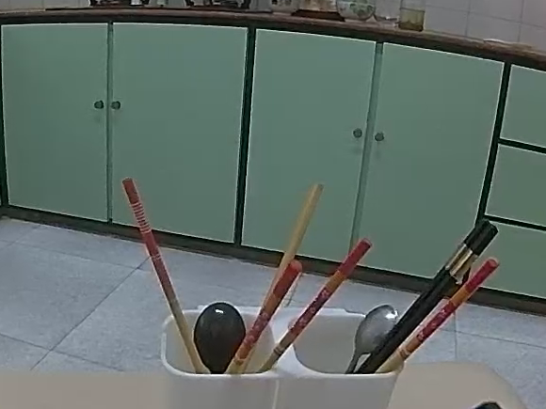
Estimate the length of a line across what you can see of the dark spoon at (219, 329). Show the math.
Actual span ≈ 4.3 cm
Opposite edges: (201, 360), (234, 305)
Apparent span = √((234 - 201)² + (360 - 305)²) = 64 px
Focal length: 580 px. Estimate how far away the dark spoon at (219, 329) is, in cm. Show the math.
Depth = focal length × actual span / apparent span = 580 × 4.3 / 64 = 39.0 cm
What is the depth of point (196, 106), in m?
1.747
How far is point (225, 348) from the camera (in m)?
0.387
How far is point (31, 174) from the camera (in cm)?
204.7
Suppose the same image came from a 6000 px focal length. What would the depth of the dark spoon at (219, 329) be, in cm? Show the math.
Depth = focal length × actual span / apparent span = 6000 × 4.3 / 64 = 403.1 cm
